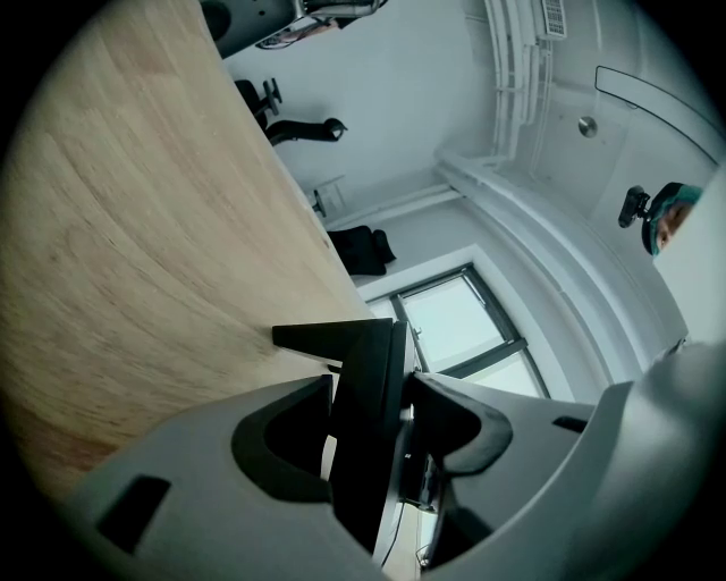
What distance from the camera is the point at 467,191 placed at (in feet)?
4.78

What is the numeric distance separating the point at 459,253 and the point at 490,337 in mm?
816

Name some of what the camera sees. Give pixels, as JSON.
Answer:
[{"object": "telephone", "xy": [366, 454]}]

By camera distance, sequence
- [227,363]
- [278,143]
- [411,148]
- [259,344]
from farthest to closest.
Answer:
1. [411,148]
2. [278,143]
3. [259,344]
4. [227,363]

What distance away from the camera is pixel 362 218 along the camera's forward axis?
1.73m

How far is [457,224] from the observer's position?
1.64 m

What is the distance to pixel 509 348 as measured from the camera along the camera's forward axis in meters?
1.11

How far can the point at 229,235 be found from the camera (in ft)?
0.35

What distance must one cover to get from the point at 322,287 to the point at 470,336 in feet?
4.94

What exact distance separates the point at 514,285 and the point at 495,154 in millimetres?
1645

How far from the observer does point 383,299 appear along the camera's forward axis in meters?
1.75

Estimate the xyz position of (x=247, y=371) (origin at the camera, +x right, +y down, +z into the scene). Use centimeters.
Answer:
(-7.5, 5.1, 8.9)

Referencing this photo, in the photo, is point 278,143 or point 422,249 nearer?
point 278,143

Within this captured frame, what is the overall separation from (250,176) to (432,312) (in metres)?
1.65

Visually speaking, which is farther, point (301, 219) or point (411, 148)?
point (411, 148)

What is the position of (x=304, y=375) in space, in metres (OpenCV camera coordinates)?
(-0.059, 0.078, 0.144)

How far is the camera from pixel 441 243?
1558mm

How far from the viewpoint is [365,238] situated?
1510 millimetres
